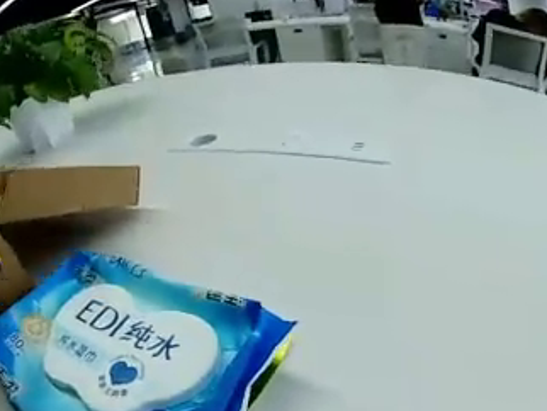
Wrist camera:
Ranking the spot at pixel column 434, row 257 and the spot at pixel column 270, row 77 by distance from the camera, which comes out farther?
The spot at pixel column 270, row 77

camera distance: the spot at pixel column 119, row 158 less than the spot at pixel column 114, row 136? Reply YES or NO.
YES

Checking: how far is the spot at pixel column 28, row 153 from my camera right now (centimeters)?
70.0 centimeters

